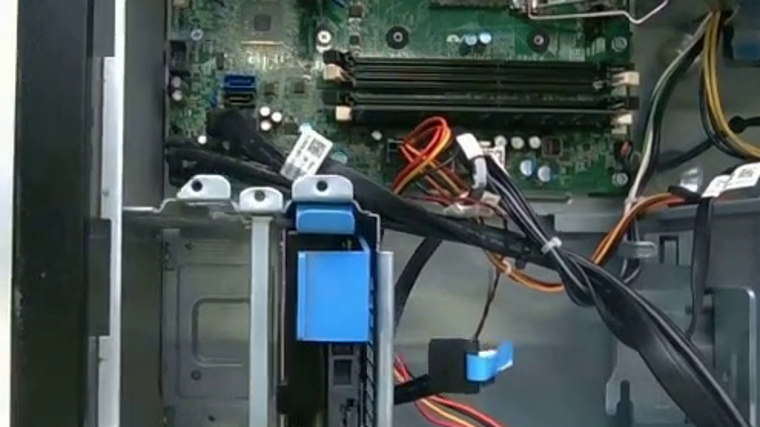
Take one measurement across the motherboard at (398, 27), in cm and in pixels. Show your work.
Real size ~ 24.2 cm
Edge pixels: (171, 27), (630, 27)
Size in pixels = 630 - 171 = 459 px
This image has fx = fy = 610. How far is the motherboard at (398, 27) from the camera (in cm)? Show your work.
Distance from the camera = focal length * real size / size in pixels = 610 * 24.2 / 459 = 32.2 cm
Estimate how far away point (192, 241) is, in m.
0.329
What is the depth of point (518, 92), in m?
0.315
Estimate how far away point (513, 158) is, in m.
0.317
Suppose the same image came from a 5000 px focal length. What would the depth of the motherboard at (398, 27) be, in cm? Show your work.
Distance from the camera = focal length * real size / size in pixels = 5000 * 24.2 / 459 = 263.6 cm
